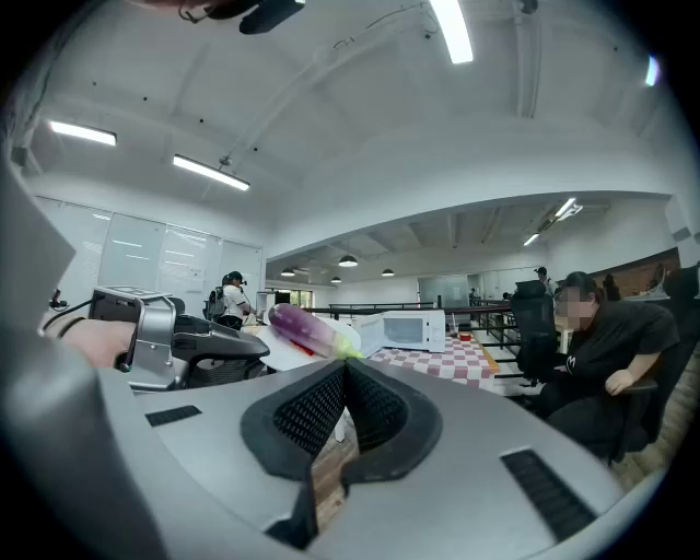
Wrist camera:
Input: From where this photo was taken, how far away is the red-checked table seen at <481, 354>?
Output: 74.2 centimetres
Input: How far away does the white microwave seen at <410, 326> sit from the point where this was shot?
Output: 105.2 centimetres
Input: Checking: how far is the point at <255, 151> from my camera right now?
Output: 229.2 centimetres
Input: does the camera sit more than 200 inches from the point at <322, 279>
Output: yes
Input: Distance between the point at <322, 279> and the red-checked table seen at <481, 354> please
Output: 595.9 centimetres
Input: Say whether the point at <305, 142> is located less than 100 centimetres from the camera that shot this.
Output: no
